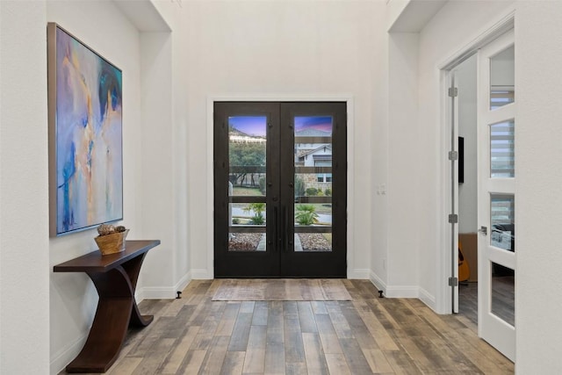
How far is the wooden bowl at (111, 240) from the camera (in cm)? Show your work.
Edge pixels: (94, 239), (128, 231)
True size ≈ 25.2 cm
Size in pixels = √((128 - 94)² + (239 - 231)²) = 35 px
Focal length ≈ 370 px
Distance from the camera = focal length × true size / size in pixels = 370 × 25.2 / 35 = 266.4 cm
